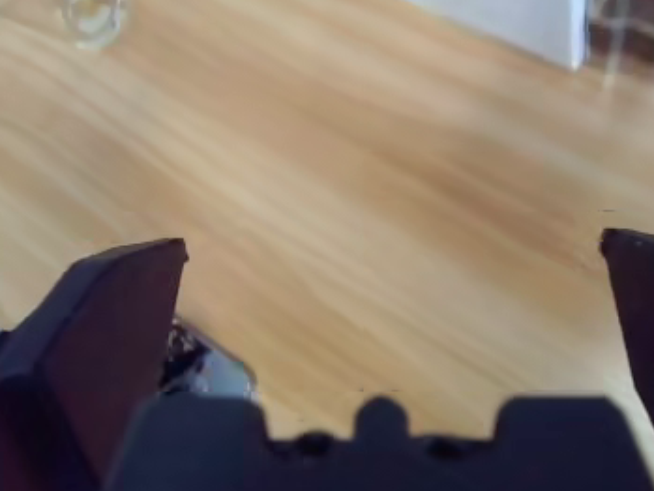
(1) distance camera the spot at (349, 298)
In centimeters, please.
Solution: Somewhere near 36.5 centimeters.
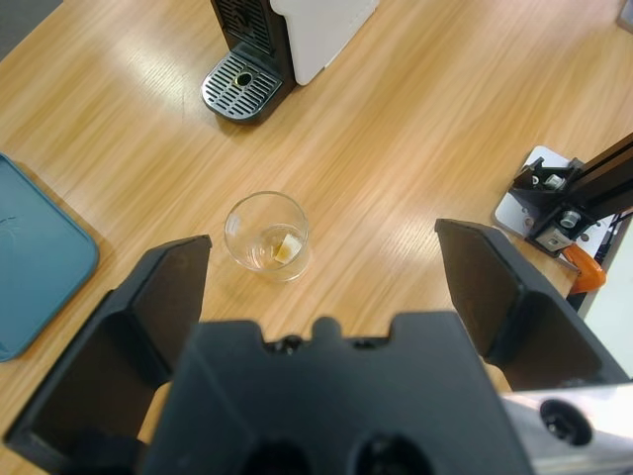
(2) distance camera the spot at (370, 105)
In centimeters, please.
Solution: Somewhere near 36.8 centimeters.
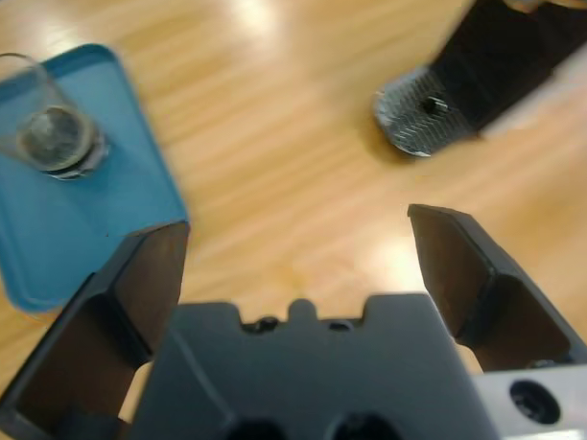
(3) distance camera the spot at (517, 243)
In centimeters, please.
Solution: Somewhere near 27.8 centimeters.
